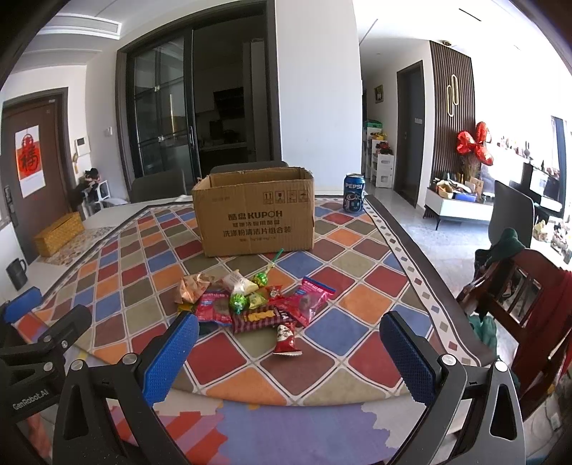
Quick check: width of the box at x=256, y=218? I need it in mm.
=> 229
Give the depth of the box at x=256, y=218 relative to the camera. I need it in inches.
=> 16.1
